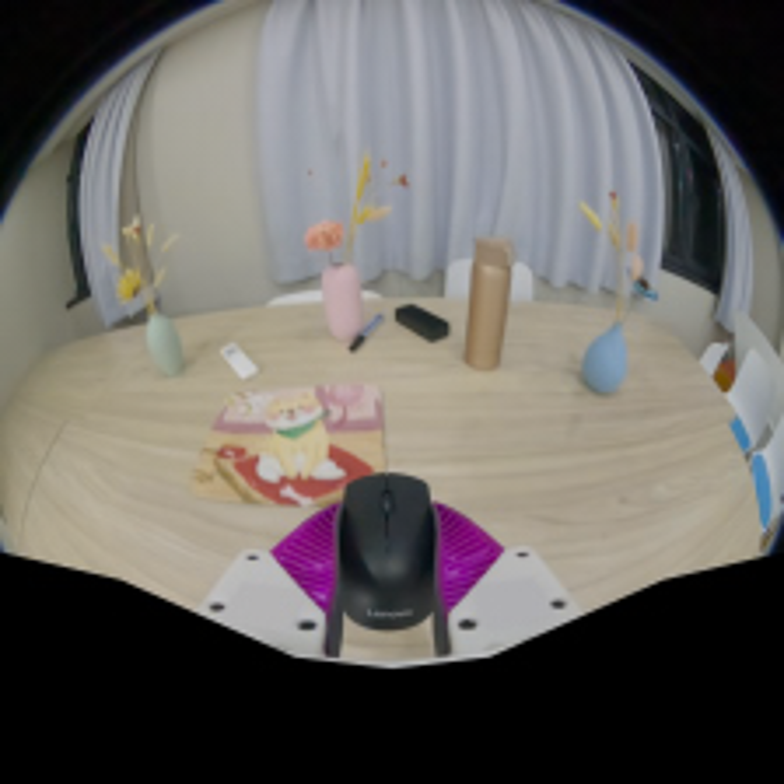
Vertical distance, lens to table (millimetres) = 295
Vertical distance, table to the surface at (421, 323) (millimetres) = 28
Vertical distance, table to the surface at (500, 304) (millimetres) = 122
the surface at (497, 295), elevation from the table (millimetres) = 137
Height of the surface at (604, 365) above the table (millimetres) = 64
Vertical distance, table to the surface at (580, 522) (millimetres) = 0
